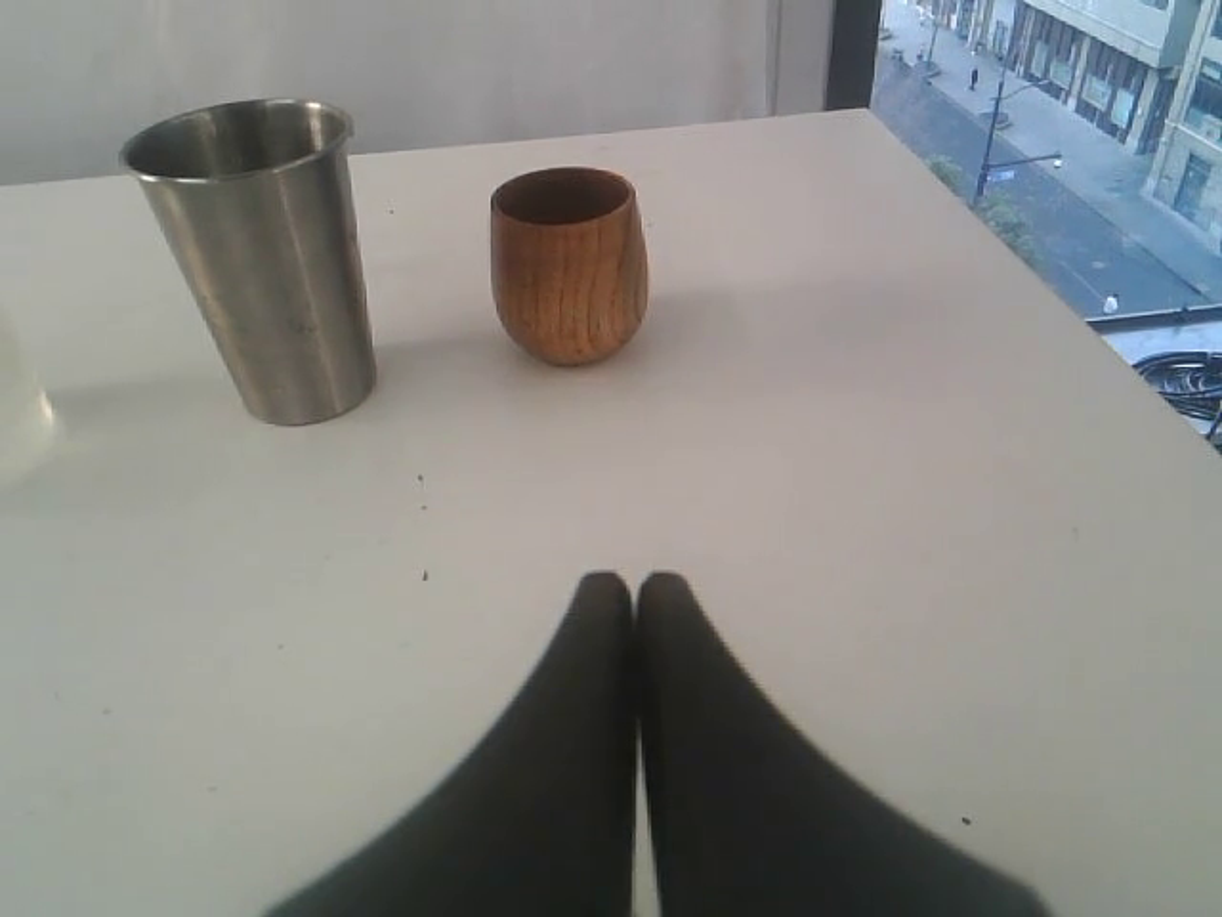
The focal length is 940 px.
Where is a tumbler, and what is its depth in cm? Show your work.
Pixel: (260, 258)
Edges: (219, 105), (366, 399)
Apparent span = sqrt((366 - 219)^2 + (399 - 105)^2) = 329 px
True span ≈ 14.4 cm
Distance = focal length * true span / apparent span = 940 * 14.4 / 329 = 41.1 cm
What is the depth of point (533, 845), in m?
0.063
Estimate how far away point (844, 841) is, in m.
0.063
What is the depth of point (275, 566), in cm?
37.3
